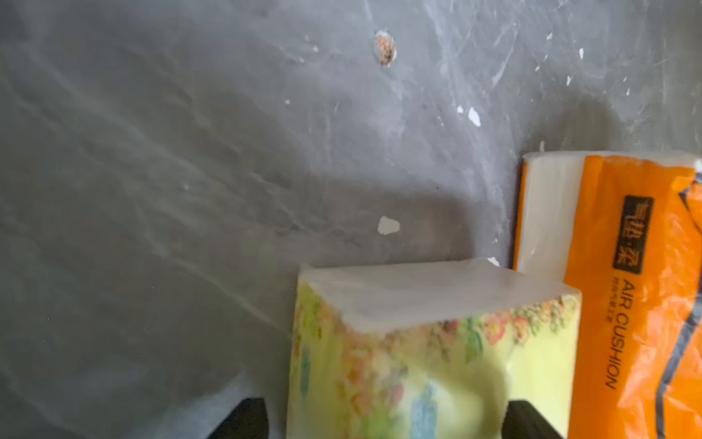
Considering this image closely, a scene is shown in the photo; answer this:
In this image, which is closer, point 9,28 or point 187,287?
point 9,28

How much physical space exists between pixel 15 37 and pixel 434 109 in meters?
0.117

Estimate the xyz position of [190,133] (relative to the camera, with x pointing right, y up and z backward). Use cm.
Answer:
(-4.2, 2.1, -9.6)

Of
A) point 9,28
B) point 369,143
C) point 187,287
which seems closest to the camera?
point 9,28

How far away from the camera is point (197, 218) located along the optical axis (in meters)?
0.099

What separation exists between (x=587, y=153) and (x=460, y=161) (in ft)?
0.196

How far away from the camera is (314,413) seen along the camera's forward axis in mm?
97

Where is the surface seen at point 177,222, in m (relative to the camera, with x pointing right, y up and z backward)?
(-0.046, -0.001, -0.097)

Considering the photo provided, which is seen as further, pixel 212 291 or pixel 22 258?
pixel 212 291

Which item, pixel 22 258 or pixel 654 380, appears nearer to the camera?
pixel 22 258

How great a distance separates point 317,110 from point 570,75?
15.0 cm

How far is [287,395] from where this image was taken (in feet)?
0.396

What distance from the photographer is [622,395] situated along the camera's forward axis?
125mm

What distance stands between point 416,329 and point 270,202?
56 millimetres

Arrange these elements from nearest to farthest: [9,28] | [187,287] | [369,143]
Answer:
[9,28], [187,287], [369,143]

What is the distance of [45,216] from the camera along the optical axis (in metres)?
0.084

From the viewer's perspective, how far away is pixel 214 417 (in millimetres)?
110

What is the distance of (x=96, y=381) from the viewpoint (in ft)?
0.306

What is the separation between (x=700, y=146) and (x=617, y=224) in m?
0.282

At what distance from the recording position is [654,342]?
12.4 cm

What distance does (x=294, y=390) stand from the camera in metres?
0.114

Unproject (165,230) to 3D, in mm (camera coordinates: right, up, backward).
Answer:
(-48, -3, -96)
